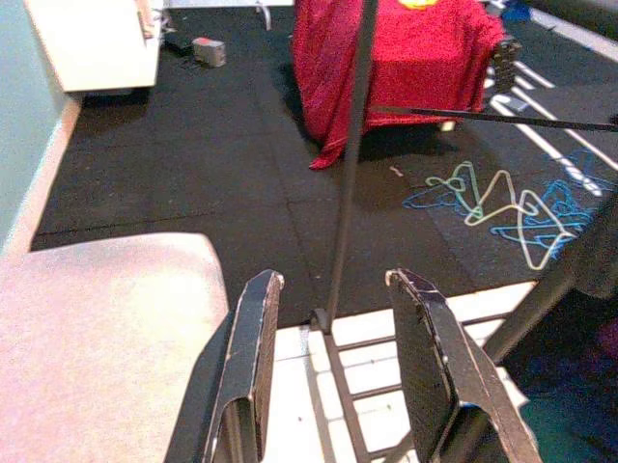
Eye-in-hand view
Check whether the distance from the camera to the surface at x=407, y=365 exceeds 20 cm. No.
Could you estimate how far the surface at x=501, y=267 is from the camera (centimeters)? 116.5 cm.
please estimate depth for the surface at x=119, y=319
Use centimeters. 59.6 cm.
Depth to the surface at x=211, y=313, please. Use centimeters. 63.8 cm.
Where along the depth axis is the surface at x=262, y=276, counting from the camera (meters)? 0.103 m.
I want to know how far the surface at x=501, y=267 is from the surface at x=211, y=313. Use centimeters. 90.4 cm.
